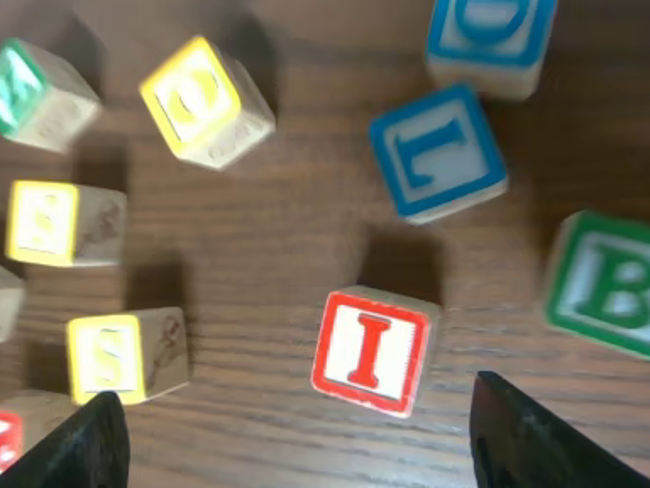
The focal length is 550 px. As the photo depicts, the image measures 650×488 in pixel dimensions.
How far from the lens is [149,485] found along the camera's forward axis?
0.701 ft

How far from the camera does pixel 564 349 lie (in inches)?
6.72

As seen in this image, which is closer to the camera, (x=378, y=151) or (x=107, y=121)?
(x=378, y=151)

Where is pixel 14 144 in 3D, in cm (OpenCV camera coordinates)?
(-14.3, -4.6, 24.1)

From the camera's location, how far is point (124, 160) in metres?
0.222

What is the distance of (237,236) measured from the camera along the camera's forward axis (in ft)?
0.672

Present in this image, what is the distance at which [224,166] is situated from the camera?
207 millimetres

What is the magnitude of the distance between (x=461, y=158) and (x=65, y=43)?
0.605 ft

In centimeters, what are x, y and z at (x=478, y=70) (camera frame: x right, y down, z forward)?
(4.2, -4.8, 15.3)

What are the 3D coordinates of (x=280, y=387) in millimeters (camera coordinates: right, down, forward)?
(-16, 51, 198)

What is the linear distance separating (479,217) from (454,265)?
17mm

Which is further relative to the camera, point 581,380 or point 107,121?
point 107,121

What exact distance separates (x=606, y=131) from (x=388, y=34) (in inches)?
2.98

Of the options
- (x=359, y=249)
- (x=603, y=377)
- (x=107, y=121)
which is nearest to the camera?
(x=603, y=377)

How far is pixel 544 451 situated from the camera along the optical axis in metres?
0.073

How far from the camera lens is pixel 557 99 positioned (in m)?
0.173

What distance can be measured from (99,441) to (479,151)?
0.379ft

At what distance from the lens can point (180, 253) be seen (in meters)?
0.212

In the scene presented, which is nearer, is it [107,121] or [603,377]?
[603,377]

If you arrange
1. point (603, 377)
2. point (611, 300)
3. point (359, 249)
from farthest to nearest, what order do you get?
1. point (359, 249)
2. point (603, 377)
3. point (611, 300)

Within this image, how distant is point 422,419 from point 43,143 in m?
0.182

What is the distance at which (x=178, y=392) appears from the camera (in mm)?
211

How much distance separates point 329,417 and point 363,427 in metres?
0.012
